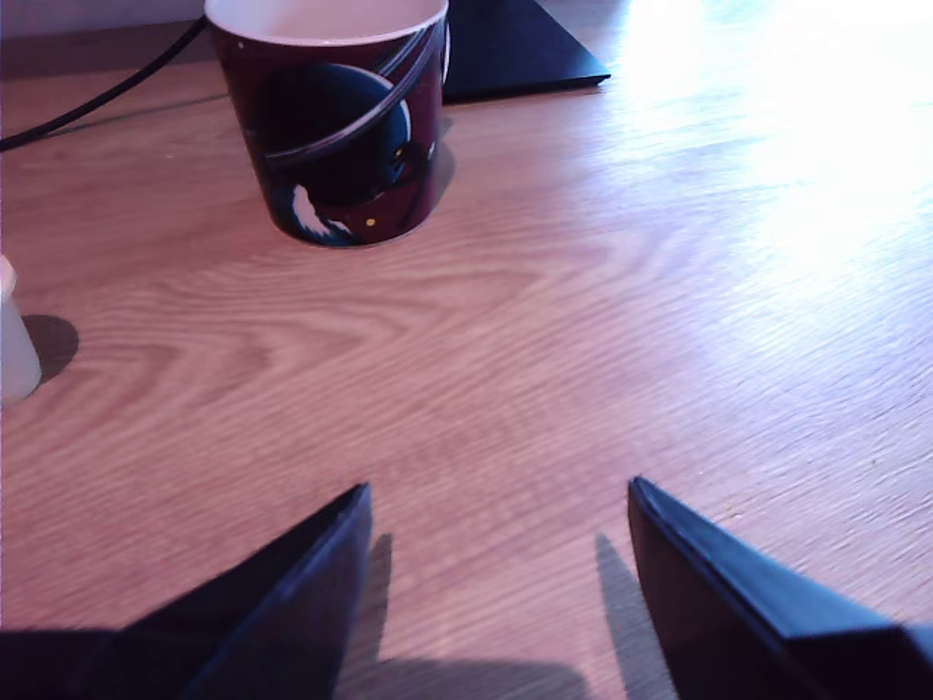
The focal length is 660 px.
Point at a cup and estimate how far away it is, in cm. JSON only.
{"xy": [336, 80], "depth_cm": 21.3}
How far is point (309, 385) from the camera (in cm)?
21.0
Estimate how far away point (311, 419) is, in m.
0.20
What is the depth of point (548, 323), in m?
0.23
